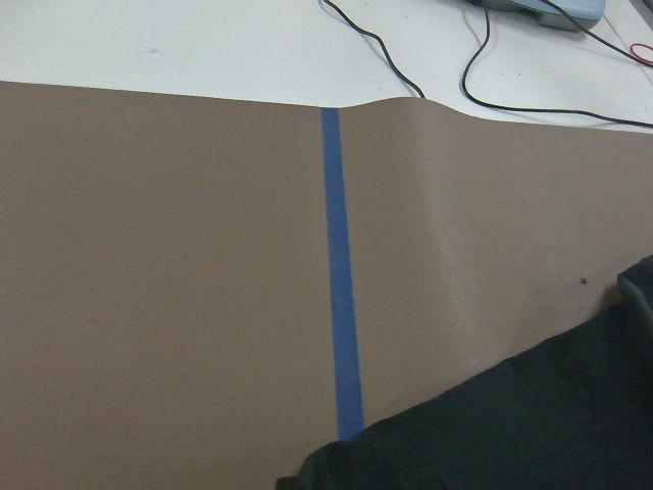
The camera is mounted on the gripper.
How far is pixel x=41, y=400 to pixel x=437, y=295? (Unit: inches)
Around 6.4in.
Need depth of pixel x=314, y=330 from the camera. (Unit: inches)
Around 7.8in.
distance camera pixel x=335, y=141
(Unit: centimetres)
Around 26.6cm.
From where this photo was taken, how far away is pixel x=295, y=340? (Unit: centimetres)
Around 19.4cm.
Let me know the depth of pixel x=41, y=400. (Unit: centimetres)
Around 16.9cm.
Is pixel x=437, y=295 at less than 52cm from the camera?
Yes.
